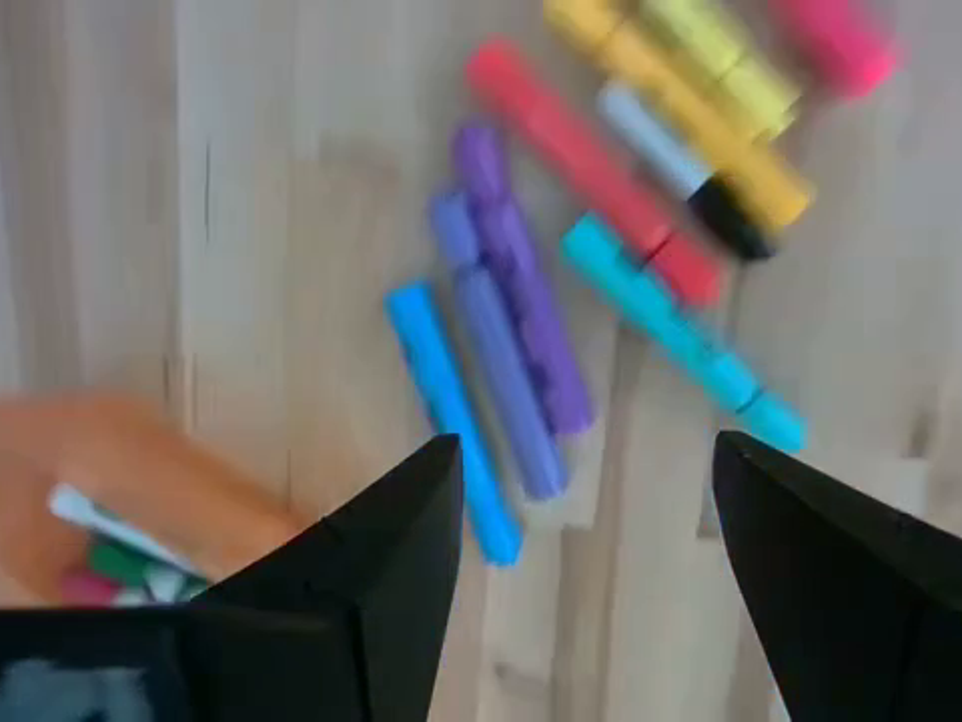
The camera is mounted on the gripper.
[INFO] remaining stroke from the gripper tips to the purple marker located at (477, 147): 151 millimeters
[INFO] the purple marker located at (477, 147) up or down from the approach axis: up
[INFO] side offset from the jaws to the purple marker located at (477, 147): left by 33 millimeters
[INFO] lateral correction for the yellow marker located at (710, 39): right
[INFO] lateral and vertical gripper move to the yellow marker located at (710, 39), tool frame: right by 48 millimeters / up by 80 millimeters
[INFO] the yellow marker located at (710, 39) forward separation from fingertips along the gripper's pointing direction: 151 millimeters
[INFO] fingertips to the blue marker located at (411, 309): 152 millimeters
